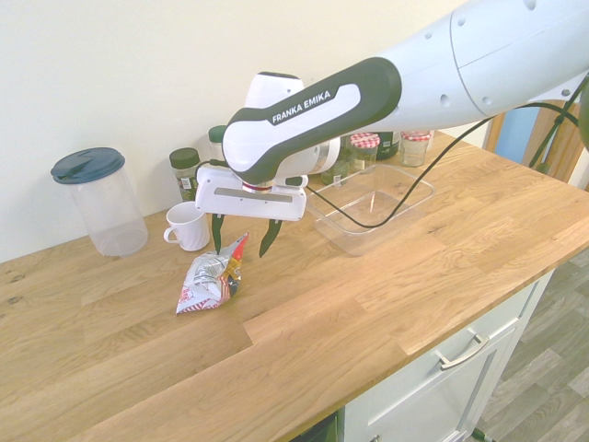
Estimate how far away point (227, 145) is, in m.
0.472
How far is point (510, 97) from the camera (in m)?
0.326
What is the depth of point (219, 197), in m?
0.638
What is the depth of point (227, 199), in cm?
64.3
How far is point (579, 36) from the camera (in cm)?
27.6
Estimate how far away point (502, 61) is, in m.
0.305
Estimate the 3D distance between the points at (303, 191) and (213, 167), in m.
0.161
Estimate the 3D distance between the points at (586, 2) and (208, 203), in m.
0.536
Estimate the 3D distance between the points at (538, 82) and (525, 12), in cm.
5.7
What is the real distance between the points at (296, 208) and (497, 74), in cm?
41.7
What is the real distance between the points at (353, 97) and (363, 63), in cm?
3.3
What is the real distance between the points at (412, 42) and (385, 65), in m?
0.036
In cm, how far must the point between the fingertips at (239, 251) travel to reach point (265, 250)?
5.2
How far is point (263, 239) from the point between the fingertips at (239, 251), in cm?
5.5
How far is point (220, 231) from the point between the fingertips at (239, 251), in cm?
7.0
